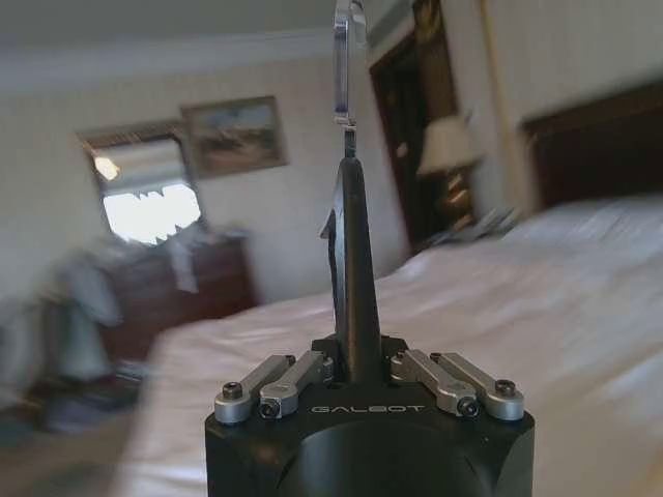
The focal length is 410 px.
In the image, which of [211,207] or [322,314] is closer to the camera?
[322,314]

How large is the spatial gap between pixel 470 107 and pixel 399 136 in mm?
1155

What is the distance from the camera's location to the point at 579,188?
2.106 meters

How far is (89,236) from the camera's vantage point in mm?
3179

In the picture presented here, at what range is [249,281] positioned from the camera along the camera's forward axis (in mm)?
3140

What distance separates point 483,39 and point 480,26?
8.2 centimetres

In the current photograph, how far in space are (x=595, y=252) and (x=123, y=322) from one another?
282.6 centimetres

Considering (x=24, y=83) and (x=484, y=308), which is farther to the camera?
(x=24, y=83)

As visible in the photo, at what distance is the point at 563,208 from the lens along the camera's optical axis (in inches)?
84.39

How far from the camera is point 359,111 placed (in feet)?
12.801

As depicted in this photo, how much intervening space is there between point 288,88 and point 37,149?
2.040 meters

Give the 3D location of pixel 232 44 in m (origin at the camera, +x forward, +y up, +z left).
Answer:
(3.464, 1.800, 0.861)

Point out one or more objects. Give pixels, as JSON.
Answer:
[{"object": "hanger", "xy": [352, 269]}]

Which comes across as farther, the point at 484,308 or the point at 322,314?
the point at 322,314

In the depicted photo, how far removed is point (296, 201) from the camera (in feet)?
12.217

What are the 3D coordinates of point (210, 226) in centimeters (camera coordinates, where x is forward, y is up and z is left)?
(348.4, 24.1, 104.6)

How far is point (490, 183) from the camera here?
2737mm

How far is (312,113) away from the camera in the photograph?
372.7cm
